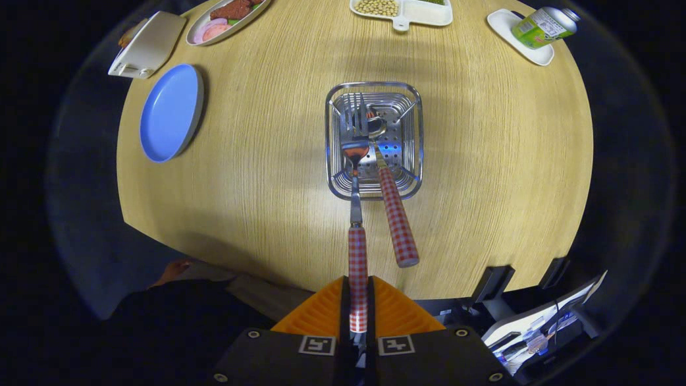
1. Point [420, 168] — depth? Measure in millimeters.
253 mm
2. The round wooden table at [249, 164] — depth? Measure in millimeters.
294 mm
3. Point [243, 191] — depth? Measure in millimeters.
307 mm
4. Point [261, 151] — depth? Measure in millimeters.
286 mm
